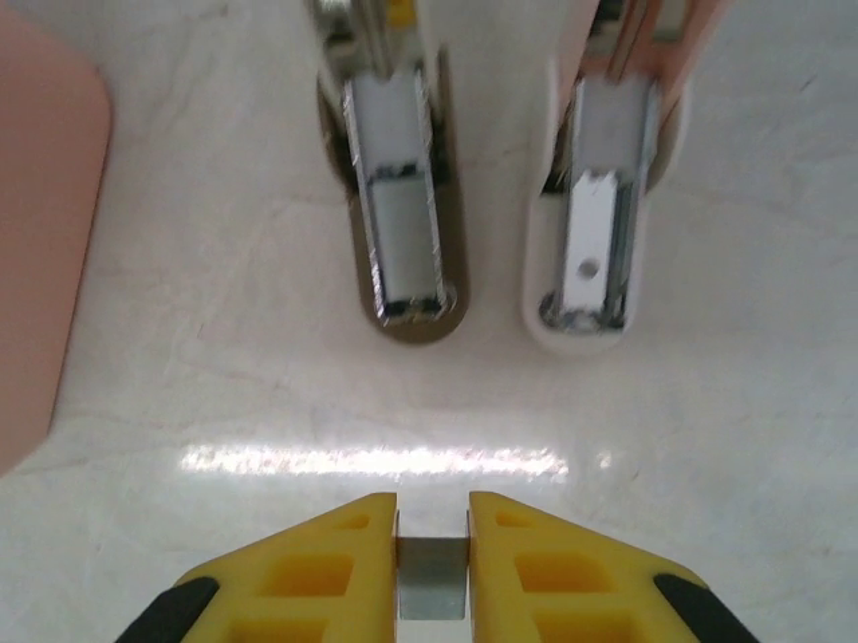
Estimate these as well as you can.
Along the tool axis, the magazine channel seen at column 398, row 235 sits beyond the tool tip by 4 cm.
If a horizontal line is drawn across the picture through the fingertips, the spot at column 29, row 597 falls below it.
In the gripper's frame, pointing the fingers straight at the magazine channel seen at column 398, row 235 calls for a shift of 1 cm left and 4 cm up.
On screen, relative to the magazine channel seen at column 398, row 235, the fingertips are lower.
